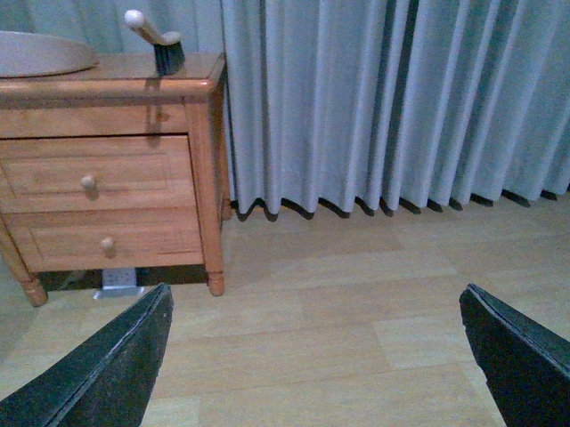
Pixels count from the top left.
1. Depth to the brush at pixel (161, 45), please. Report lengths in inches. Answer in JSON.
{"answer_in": 26.9}
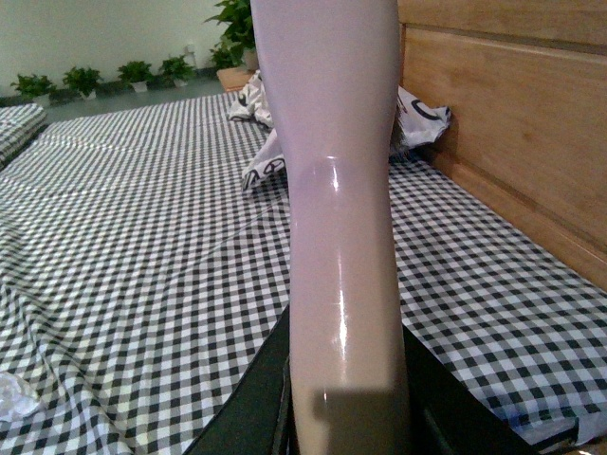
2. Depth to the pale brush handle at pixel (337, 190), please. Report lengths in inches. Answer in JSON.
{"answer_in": 3.1}
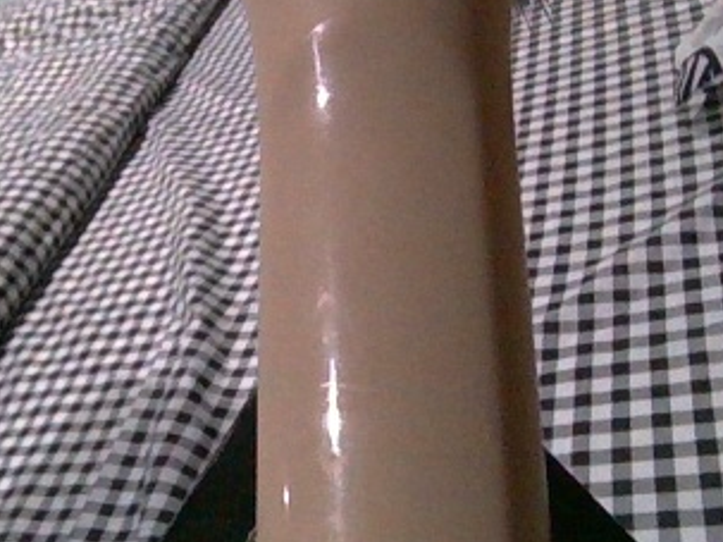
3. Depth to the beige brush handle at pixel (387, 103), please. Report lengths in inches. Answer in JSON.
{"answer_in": 3.0}
